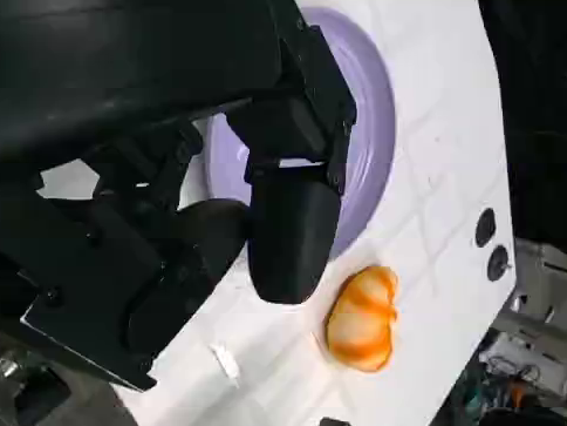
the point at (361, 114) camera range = 16 inches.
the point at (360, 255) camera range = 18 inches.
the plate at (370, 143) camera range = 16 inches.
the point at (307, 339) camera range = 17 inches.
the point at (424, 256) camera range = 22 inches.
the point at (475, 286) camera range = 27 inches.
